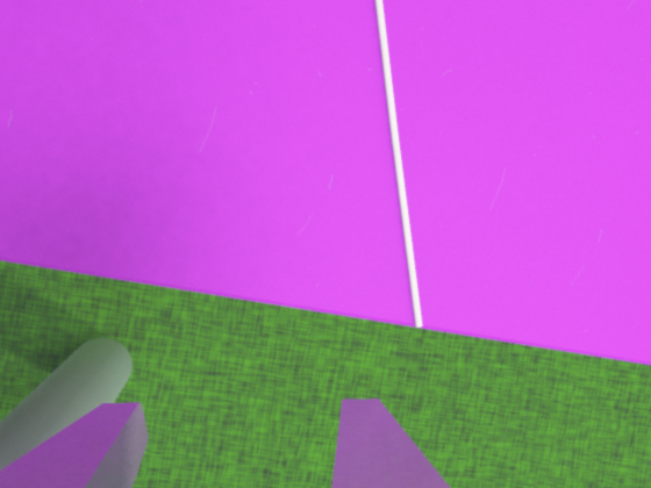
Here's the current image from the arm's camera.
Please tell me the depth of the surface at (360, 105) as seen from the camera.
39.1 cm
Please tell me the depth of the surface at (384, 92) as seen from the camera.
39.1 cm
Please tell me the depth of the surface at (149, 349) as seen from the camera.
118.0 cm
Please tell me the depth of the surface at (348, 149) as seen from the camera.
39.1 cm
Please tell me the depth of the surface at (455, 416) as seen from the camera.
124.6 cm
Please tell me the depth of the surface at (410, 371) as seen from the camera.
123.1 cm
